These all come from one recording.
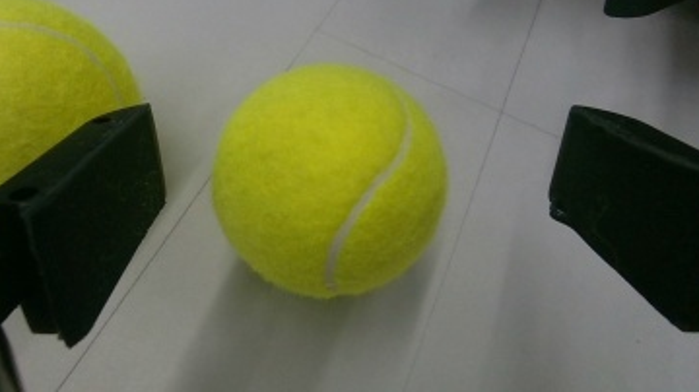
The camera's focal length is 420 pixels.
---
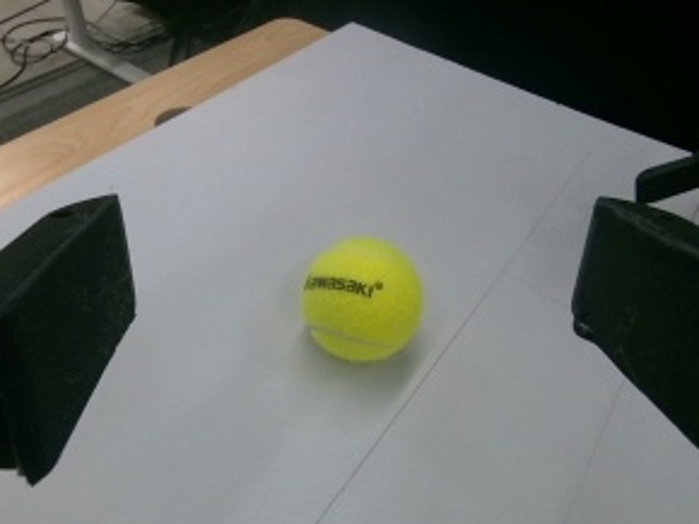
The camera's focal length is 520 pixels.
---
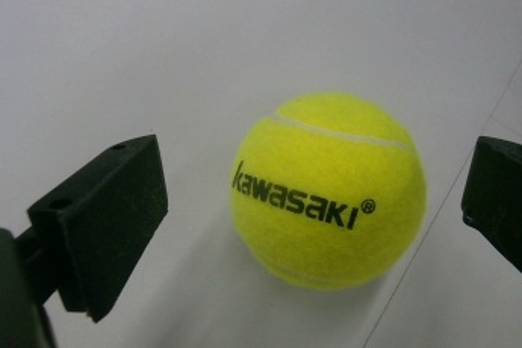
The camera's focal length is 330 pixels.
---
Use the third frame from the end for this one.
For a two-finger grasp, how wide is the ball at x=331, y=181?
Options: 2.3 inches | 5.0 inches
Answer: 2.3 inches
